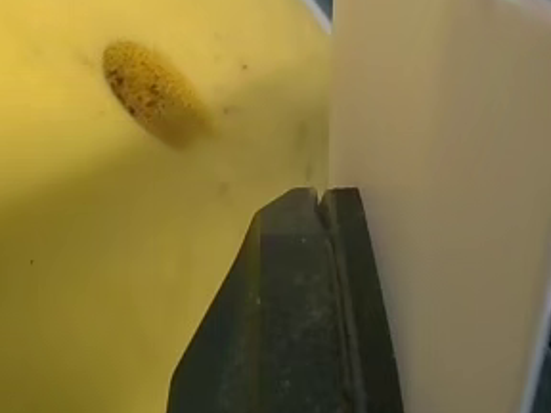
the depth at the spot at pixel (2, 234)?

Its depth is about 17.0 centimetres.

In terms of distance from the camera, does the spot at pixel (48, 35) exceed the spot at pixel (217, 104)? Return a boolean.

false

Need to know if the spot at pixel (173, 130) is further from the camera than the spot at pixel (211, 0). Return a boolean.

false

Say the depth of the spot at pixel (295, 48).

32.9 centimetres, roughly.

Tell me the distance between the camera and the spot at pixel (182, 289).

Roughly 20.4 centimetres.

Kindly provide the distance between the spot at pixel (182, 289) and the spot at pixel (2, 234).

roughly 5.2 centimetres

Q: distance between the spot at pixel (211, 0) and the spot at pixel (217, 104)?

approx 5.9 centimetres

